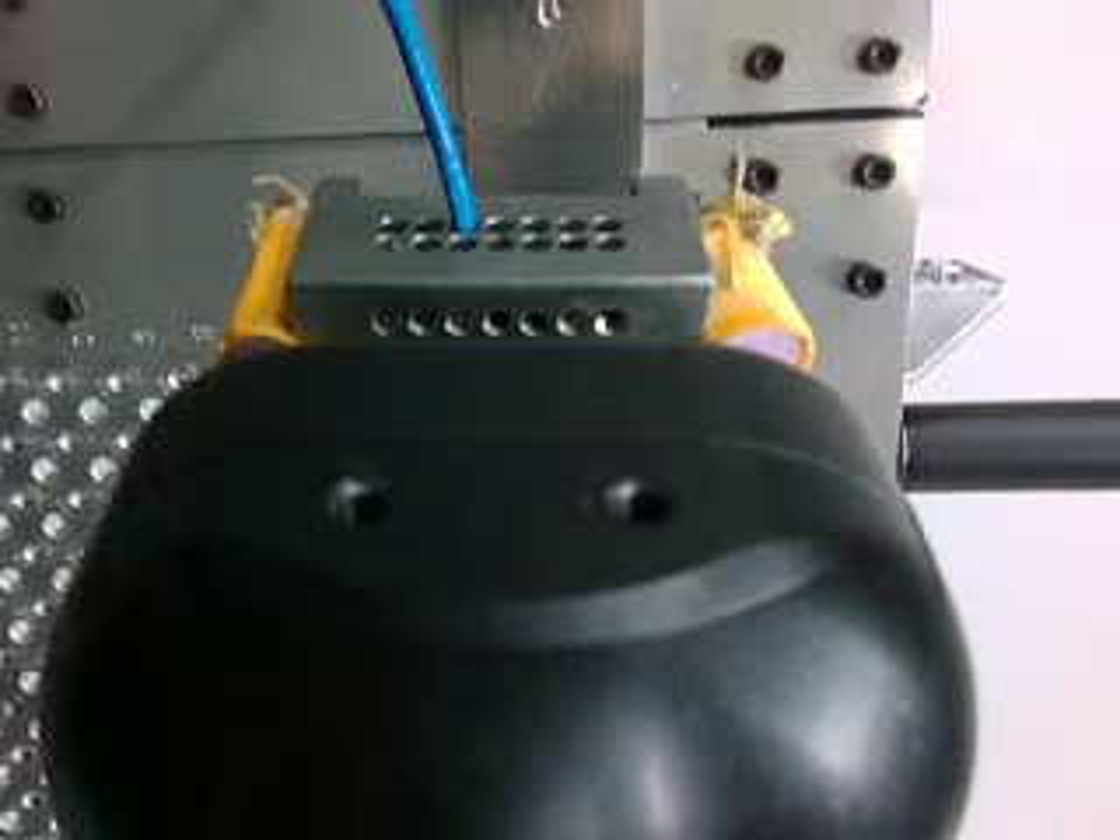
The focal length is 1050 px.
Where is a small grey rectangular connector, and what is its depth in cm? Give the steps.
Pixel: (582, 267)
Edge pixels: (299, 260), (708, 260)
Span in the image = 708 - 299 = 409 px
Real span ~ 4.7 cm
Distance from the camera = focal length * real span / span in the image = 1050 * 4.7 / 409 = 12.1 cm
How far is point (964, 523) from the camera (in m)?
0.362
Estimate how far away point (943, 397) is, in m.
0.350
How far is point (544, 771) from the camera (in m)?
0.065
